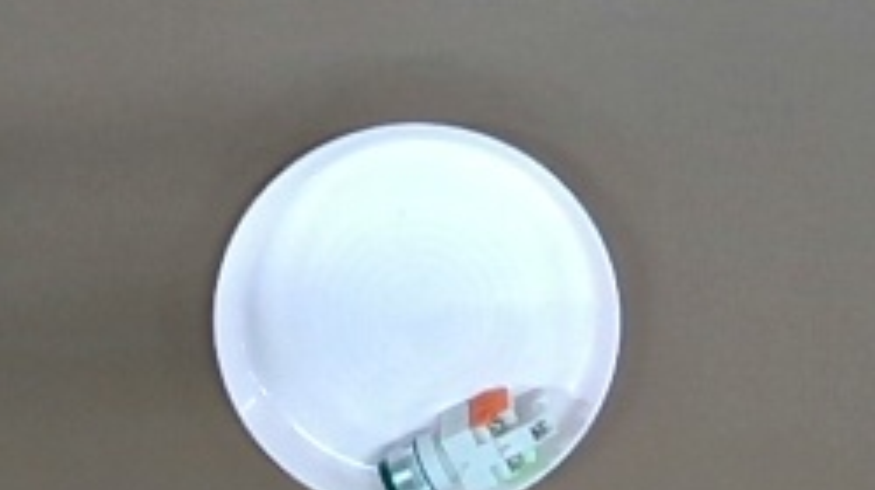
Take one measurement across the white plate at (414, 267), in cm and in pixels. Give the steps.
Physical size ≈ 18.5 cm
Edge pixels: (215, 320), (617, 320)
Size in pixels = 617 - 215 = 402 px
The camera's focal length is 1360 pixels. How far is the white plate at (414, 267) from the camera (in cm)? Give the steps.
Distance from the camera = focal length · physical size / size in pixels = 1360 · 18.5 / 402 = 62.6 cm
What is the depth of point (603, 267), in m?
0.620
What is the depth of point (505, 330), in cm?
63.0
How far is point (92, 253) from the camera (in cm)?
63.3
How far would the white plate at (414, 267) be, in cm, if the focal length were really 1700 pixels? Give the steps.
Distance from the camera = focal length · physical size / size in pixels = 1700 · 18.5 / 402 = 78.2 cm
